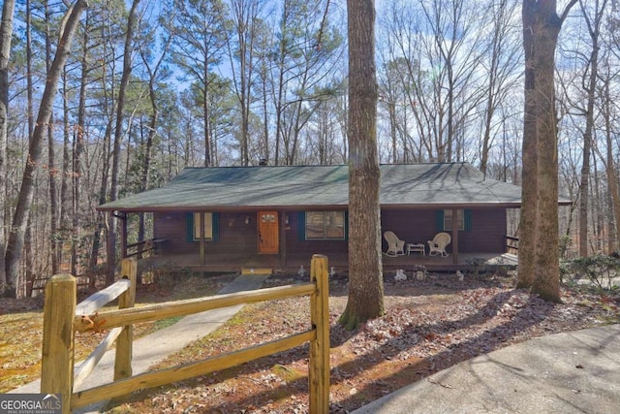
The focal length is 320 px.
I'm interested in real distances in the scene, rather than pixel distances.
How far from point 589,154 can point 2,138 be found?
70.5 ft

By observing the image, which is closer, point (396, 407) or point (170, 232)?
point (396, 407)

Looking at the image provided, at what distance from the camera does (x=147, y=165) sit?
17484 millimetres

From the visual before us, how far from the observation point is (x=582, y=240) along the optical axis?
14688 mm

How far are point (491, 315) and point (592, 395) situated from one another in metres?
2.29

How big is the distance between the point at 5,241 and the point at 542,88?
13.1 metres

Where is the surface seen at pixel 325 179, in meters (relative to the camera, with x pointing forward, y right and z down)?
(12.45, 0.61, -1.04)

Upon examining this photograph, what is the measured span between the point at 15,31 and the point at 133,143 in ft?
27.6

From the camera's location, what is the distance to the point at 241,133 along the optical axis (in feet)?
69.7

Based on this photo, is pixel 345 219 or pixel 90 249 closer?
pixel 345 219

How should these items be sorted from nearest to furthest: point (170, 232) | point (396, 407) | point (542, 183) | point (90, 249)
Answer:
point (396, 407) → point (542, 183) → point (170, 232) → point (90, 249)

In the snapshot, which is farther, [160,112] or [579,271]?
[160,112]

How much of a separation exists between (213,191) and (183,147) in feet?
44.2

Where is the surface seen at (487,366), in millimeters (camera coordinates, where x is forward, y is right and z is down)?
(3293, 1807, 1615)

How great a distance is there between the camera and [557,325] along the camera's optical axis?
15.0 ft

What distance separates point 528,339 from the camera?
13.2ft

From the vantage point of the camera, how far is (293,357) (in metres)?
3.71

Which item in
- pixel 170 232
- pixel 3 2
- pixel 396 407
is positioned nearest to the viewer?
pixel 396 407

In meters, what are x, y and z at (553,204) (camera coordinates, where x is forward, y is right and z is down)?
(5.57, 4.19, -0.05)

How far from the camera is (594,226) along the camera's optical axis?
70.8ft

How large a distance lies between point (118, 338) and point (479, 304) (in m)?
5.45

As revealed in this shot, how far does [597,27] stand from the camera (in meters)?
11.6

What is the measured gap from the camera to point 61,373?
4.74ft
